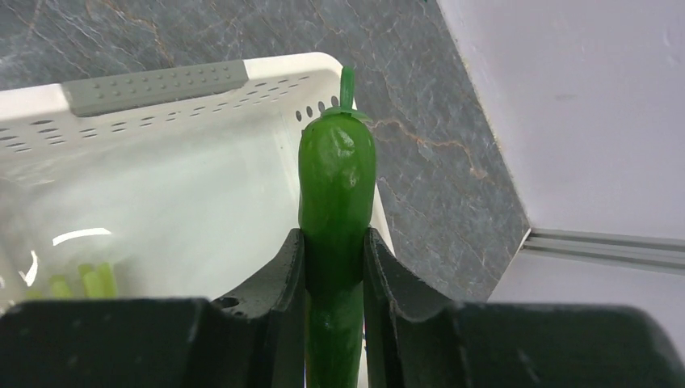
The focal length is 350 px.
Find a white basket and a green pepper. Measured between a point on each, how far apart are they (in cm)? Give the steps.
White basket: pixel (153, 85), depth ≈ 15.8 cm
Green pepper: pixel (335, 174), depth ≈ 12.1 cm
Gap across the image ≈ 9.4 cm
Depth gap = 15.8 − 12.1 = 3.7 cm
Distance = √(gap across the image² + depth gap²) = √(9.4² + 3.7²) = 10.1 cm
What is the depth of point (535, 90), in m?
0.41
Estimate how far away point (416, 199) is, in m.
0.37
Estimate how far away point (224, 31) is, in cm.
25.9
